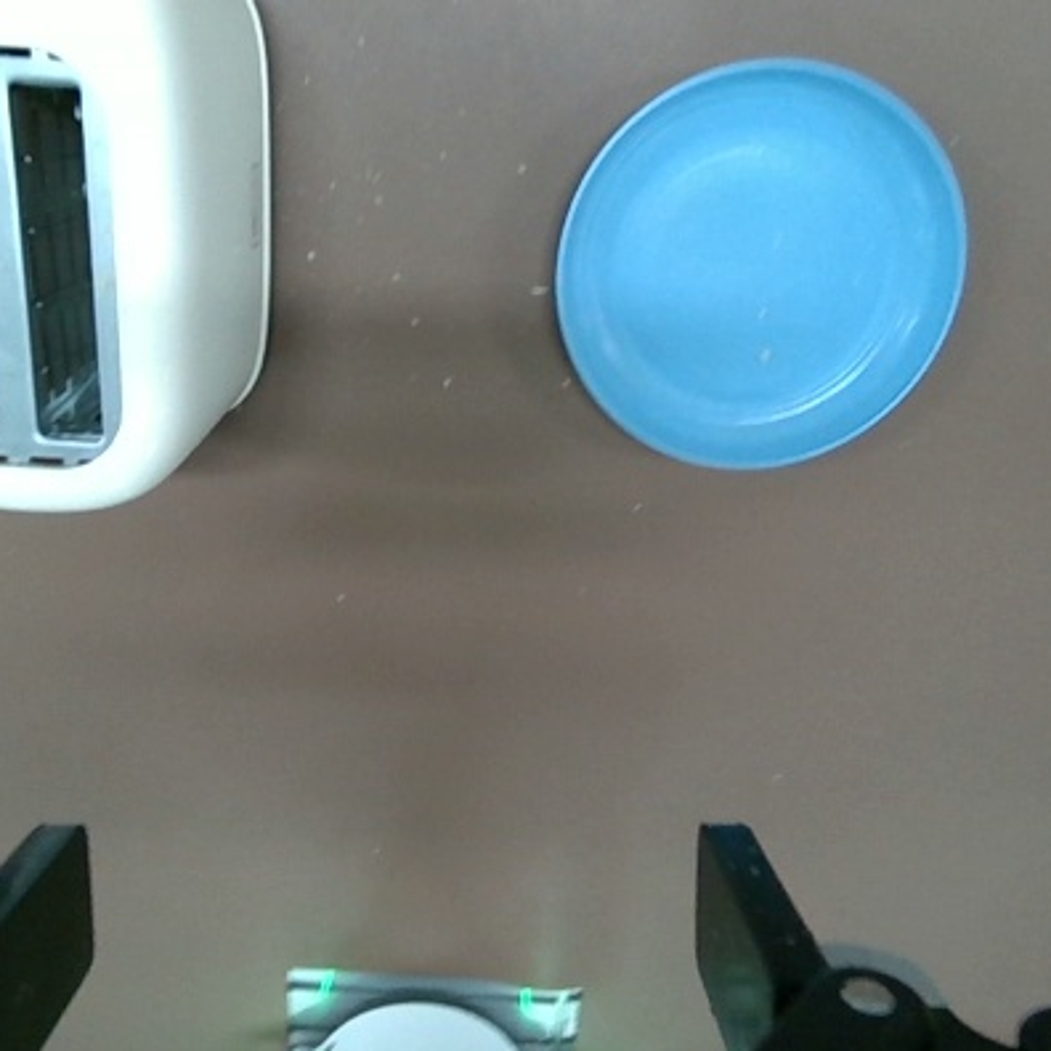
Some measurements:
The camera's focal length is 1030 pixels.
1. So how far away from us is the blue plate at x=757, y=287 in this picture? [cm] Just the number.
52.0
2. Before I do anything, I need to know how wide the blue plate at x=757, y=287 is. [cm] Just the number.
19.7
